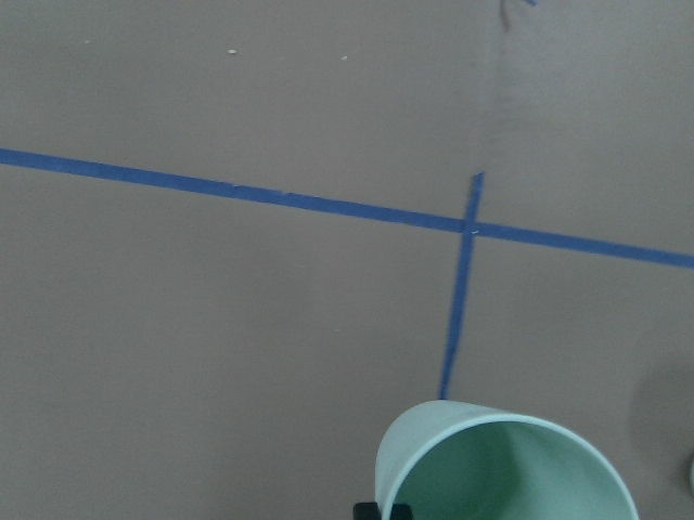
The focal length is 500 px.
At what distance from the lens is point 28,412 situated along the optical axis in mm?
322

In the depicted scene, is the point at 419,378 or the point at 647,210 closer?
the point at 419,378

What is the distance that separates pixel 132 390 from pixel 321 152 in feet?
0.67

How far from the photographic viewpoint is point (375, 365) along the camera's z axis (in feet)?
1.14

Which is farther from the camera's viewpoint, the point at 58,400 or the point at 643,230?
the point at 643,230

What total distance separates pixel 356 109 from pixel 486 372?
8.13 inches

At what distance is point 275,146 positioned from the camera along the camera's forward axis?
0.35 m

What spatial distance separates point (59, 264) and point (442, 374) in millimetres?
268

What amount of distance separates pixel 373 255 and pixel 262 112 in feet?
0.41

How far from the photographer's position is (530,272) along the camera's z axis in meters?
0.36

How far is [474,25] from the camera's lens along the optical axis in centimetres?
36.5

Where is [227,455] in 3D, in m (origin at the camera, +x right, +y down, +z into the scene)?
(-0.080, 0.129, 0.334)

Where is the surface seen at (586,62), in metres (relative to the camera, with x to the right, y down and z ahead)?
(0.178, -0.149, 0.373)

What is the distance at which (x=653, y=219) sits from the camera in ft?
1.23

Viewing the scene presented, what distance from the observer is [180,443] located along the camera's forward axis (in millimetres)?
331

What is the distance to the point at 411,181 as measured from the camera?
35.6cm

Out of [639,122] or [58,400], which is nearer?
[58,400]

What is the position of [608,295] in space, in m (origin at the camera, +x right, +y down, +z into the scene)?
(0.191, 0.024, 0.368)

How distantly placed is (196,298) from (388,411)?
0.15 meters

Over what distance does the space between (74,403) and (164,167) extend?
16.5cm

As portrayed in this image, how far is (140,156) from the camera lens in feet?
1.11
